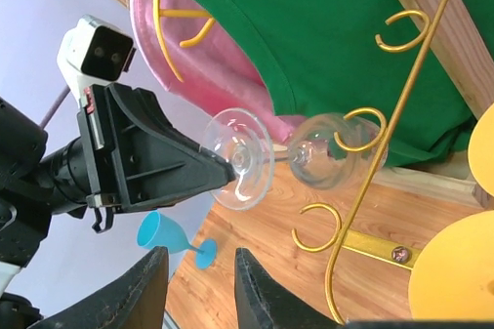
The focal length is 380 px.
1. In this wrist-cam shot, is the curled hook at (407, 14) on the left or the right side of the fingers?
right
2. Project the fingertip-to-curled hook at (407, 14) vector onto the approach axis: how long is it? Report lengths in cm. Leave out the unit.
30.0
